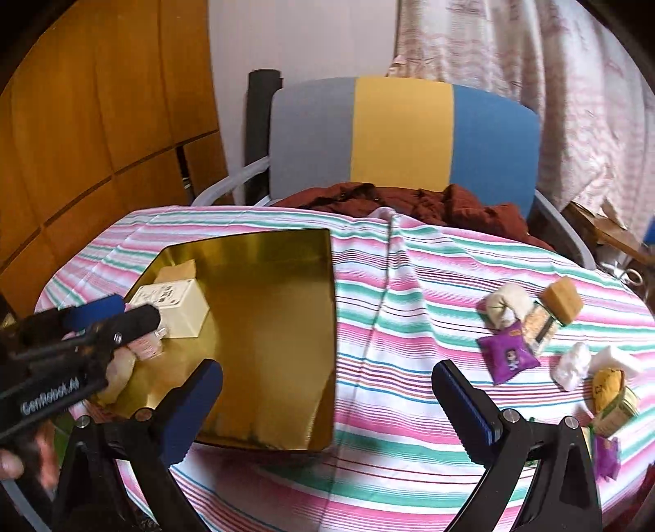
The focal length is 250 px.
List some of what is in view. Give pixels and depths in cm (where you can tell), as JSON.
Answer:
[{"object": "cream pouch", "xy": [508, 307], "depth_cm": 23.8}, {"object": "yellow packet", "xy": [610, 385]}, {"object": "brown cube", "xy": [563, 303]}, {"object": "purple packet", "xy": [508, 356], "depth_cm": 20.5}, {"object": "dark red garment", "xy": [430, 201], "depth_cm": 69.7}]

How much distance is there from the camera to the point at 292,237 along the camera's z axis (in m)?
0.342

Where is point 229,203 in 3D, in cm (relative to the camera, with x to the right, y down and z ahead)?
(-60.6, -52.3, 142.7)

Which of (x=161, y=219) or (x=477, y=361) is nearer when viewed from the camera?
(x=477, y=361)

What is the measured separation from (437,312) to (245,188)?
1211 mm

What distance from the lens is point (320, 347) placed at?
0.254 metres

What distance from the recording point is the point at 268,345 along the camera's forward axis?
259 mm

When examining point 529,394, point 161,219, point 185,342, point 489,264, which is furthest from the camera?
point 161,219

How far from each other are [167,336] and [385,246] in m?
0.337

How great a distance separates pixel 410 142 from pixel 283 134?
0.519 metres

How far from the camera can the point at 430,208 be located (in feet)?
2.245

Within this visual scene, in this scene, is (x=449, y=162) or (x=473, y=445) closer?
(x=473, y=445)

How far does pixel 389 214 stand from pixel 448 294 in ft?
0.702

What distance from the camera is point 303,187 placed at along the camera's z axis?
1.002 meters

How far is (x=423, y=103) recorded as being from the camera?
681mm

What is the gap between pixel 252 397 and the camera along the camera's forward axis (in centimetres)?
21.3

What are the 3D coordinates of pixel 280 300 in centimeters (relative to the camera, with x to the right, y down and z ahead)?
(-5.7, 1.7, 30.8)

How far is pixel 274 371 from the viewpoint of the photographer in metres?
0.235
